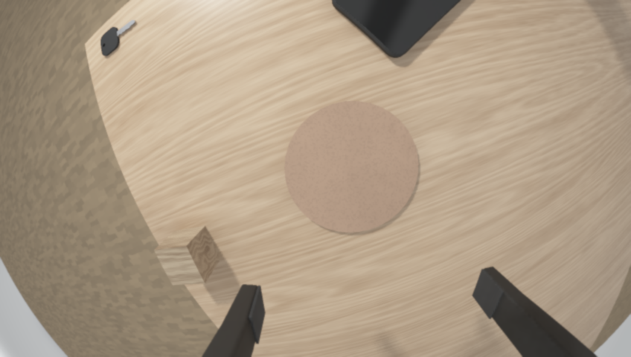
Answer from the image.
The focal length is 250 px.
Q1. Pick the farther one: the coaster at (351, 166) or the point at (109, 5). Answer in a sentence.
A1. Ranking the coaster at (351, 166) and the point at (109, 5) by depth, the farther comes out as the point at (109, 5).

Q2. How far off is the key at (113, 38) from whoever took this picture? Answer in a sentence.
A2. The key at (113, 38) sits 15.7 centimetres from the camera.

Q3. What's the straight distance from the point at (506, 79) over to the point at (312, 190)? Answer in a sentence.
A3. The Euclidean distance from the point at (506, 79) to the point at (312, 190) measures 19.3 centimetres.

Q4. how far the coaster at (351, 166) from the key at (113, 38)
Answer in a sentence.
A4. distance from the coaster at (351, 166) to the key at (113, 38) is roughly 25.0 centimetres

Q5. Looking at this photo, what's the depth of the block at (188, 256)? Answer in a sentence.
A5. The z-distance from the camera to the block at (188, 256) is 17.3 centimetres.

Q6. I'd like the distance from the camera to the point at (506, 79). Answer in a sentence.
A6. Measured from the camera, the point at (506, 79) is 16.1 centimetres away.

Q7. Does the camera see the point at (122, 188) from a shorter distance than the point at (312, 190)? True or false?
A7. False

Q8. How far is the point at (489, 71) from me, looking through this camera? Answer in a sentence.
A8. The distance between the lens and the point at (489, 71) is 16.1 centimetres.

